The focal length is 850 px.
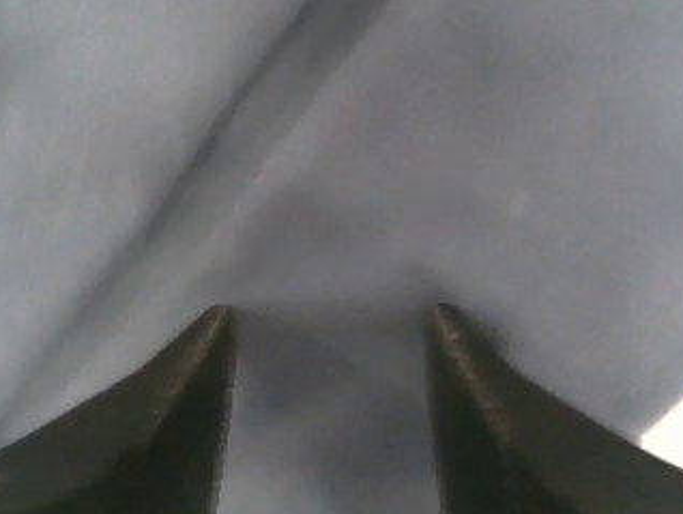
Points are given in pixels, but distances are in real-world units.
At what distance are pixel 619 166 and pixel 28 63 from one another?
0.098 meters

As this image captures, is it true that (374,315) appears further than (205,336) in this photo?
Yes

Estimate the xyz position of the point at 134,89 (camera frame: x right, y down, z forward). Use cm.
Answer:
(-3.4, -2.8, 13.8)

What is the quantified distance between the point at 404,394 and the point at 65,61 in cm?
8.2

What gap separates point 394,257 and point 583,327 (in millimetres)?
35

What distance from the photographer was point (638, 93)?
0.134 metres

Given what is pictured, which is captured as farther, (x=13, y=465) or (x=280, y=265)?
(x=280, y=265)

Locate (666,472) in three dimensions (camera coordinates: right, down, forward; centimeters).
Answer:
(3.0, 2.0, 7.9)

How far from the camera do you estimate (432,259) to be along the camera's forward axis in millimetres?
146

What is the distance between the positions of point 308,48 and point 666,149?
6.1 centimetres

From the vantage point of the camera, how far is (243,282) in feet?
0.493

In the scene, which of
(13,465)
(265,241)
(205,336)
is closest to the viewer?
(13,465)

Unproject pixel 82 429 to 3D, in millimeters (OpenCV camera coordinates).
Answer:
(-28, 18, 92)

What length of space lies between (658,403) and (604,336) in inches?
0.76

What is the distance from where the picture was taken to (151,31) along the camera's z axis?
0.134 meters

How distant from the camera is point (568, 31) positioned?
13.3cm

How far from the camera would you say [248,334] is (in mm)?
153

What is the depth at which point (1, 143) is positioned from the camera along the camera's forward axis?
14.3cm

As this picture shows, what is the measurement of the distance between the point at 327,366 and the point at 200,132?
4.7 cm

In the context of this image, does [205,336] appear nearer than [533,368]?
Yes

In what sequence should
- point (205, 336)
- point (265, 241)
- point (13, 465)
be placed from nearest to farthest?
point (13, 465) → point (205, 336) → point (265, 241)

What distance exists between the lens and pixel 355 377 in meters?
0.154

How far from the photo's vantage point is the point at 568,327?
0.147 m
